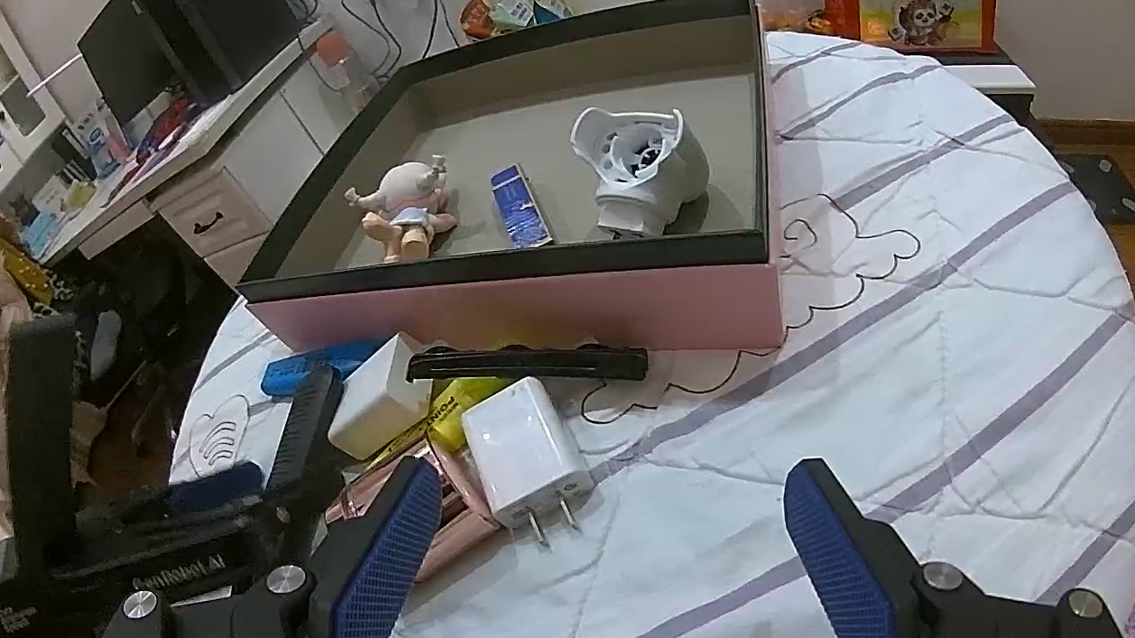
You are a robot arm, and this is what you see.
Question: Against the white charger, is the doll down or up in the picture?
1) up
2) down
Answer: 1

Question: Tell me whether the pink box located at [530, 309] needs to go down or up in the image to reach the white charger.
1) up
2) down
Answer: 2

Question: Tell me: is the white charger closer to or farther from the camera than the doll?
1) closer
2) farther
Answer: 1

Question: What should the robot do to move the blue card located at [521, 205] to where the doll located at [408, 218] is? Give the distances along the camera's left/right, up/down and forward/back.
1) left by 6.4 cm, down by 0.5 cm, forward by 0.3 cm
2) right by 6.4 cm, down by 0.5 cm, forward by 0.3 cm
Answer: 1

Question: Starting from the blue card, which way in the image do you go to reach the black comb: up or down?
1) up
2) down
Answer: 2

